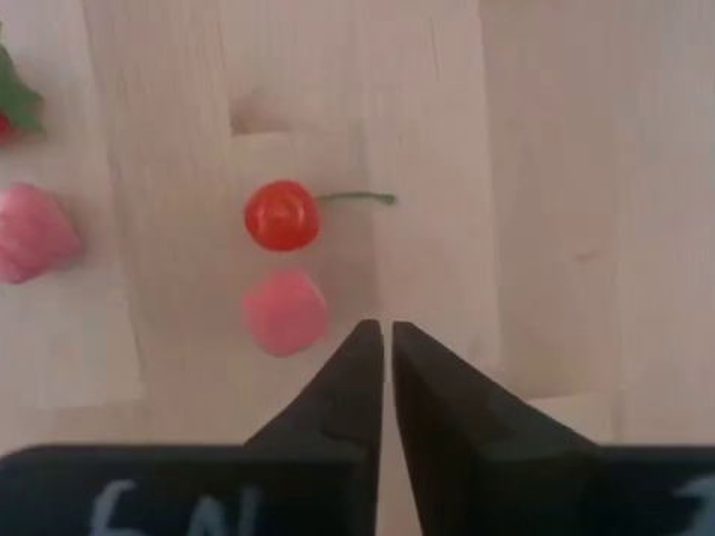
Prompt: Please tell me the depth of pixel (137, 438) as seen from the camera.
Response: About 187mm

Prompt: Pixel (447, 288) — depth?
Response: About 189mm

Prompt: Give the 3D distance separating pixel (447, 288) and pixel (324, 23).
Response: About 108mm

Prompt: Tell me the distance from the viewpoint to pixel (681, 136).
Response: About 189mm

